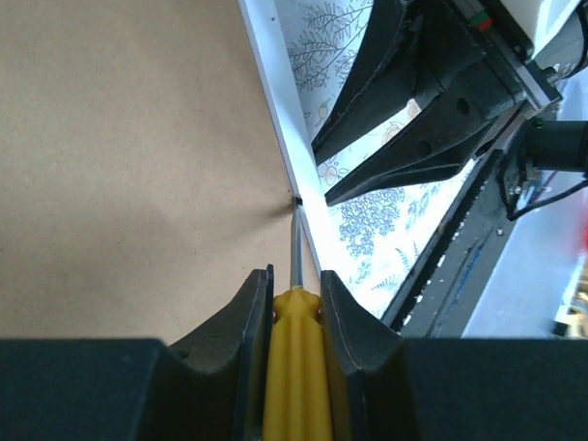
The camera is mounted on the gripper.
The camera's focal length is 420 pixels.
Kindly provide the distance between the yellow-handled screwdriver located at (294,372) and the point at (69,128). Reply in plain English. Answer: Roughly 11.7cm.
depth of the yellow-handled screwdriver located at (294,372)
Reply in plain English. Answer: 8.9cm.
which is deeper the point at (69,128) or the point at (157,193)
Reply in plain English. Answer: Farther: the point at (157,193)
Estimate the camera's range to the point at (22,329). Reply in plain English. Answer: That's 14.5cm.
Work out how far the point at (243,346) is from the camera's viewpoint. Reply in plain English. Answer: It's roughly 7.8cm from the lens.
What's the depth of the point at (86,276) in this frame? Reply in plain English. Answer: 15.8cm or so.
